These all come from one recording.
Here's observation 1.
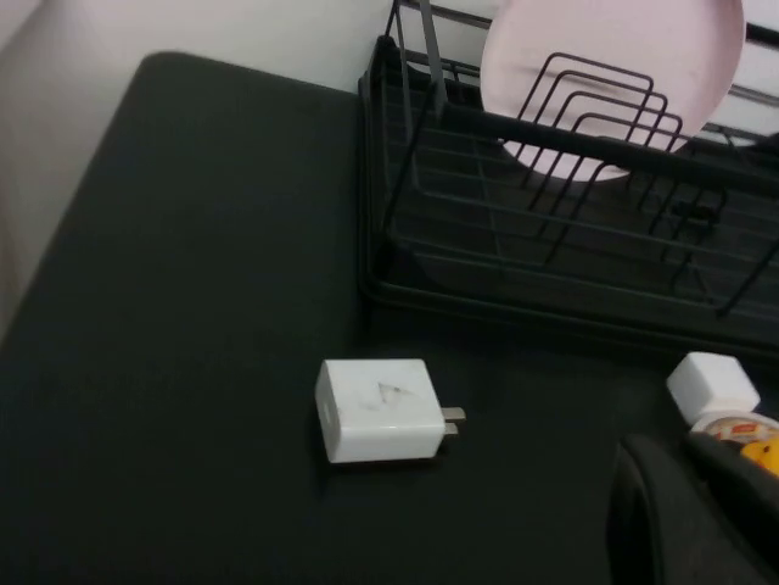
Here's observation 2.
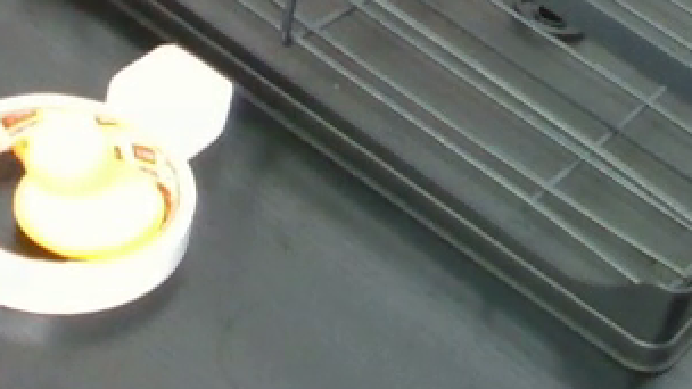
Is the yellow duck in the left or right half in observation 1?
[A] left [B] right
[B]
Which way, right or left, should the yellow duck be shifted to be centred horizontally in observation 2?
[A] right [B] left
[A]
